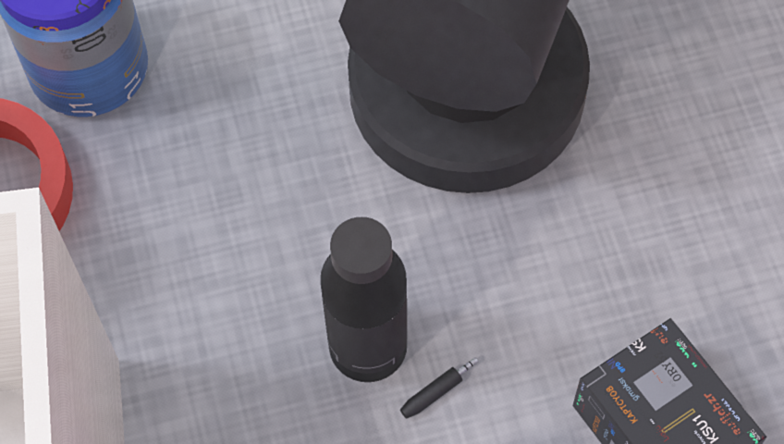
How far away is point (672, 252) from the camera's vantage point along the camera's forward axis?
95.7cm

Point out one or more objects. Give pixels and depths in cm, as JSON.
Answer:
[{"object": "bottle", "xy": [364, 301], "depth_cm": 82.9}]

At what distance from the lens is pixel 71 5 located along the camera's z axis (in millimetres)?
900

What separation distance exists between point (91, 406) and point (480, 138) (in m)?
0.28

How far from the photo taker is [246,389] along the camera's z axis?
925 millimetres

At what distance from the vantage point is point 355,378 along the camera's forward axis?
0.92 m

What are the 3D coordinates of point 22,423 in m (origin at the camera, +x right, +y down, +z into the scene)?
(-0.201, 0.110, 0.916)

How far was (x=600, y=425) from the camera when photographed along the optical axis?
89.2cm

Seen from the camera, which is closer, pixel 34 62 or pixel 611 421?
pixel 611 421

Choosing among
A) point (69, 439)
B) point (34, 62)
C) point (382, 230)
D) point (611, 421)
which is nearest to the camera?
point (69, 439)

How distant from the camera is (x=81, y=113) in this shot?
0.99 meters

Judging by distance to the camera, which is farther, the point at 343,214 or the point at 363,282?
the point at 343,214

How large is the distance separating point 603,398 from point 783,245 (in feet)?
0.53

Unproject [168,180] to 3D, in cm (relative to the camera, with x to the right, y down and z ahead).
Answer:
(-13.0, -2.4, 97.9)

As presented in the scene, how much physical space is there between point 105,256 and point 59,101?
0.10 metres

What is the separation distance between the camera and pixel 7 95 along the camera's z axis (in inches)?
39.54

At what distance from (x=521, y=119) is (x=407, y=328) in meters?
0.14

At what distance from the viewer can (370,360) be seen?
0.89 meters
